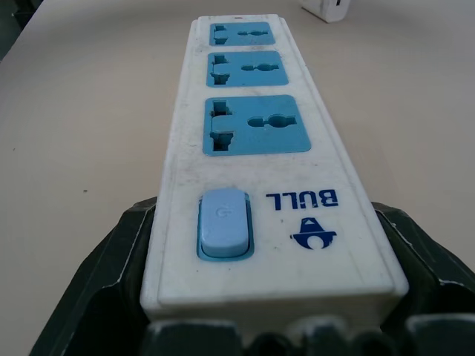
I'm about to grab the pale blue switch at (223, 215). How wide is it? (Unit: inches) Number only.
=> 0.4
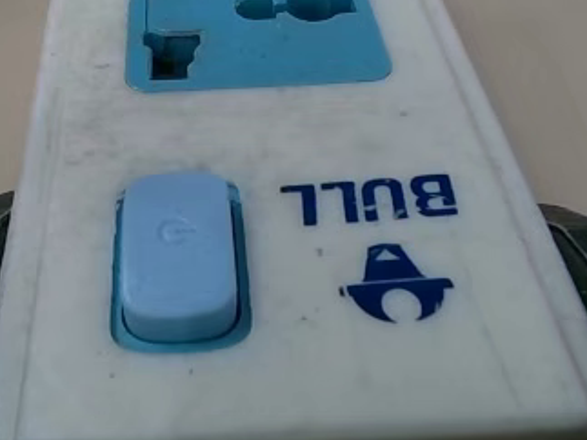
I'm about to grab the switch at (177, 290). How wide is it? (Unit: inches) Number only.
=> 0.4
